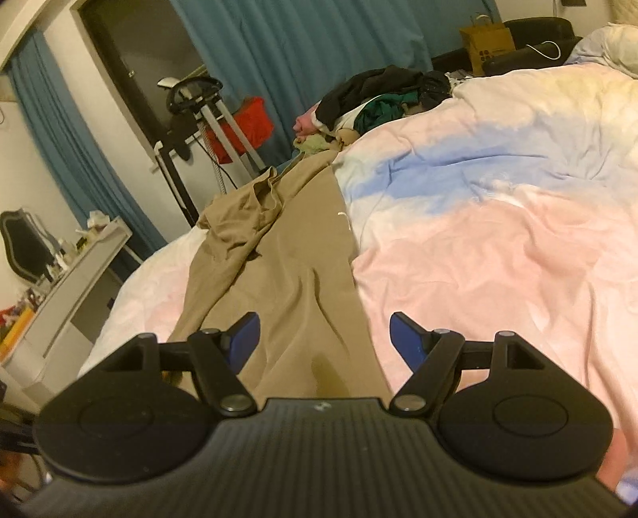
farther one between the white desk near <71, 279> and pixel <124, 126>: Pixel <124, 126>
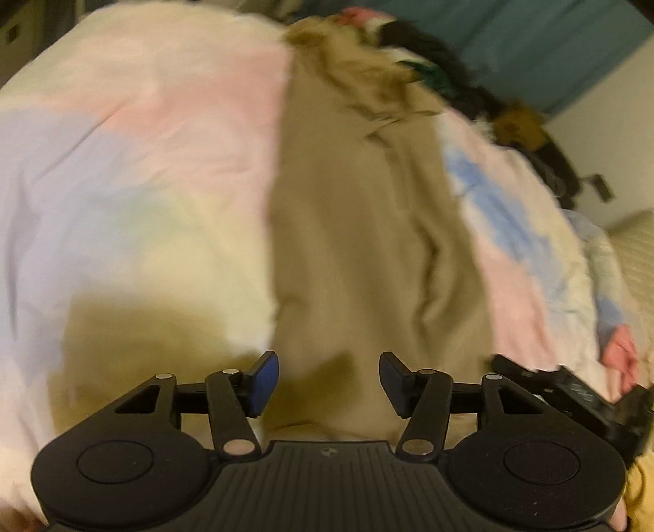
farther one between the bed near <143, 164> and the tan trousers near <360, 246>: The tan trousers
